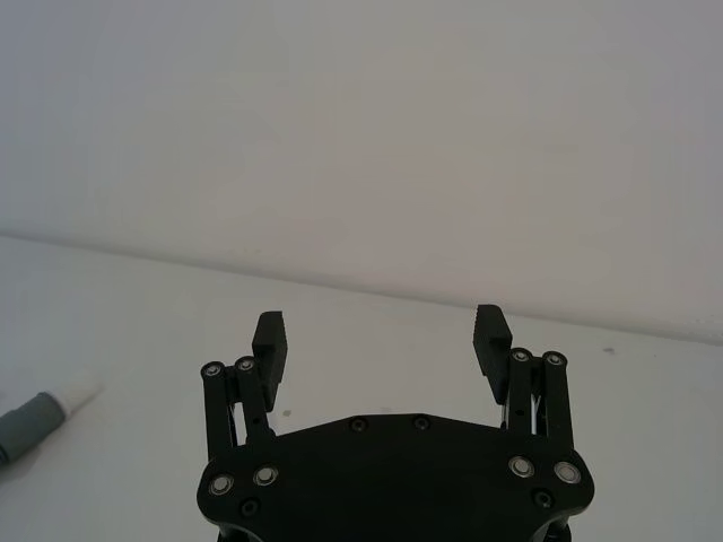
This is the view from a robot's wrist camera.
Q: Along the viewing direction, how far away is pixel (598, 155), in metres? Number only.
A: 0.403
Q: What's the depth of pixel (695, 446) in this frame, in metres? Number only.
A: 0.330
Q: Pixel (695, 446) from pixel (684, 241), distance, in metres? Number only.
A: 0.194
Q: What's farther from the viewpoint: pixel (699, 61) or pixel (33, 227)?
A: pixel (33, 227)
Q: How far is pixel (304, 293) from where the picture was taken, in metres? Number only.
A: 0.514
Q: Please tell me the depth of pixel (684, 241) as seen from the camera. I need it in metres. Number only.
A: 0.421
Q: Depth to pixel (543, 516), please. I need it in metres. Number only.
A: 0.098
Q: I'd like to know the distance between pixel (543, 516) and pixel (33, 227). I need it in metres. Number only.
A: 0.757
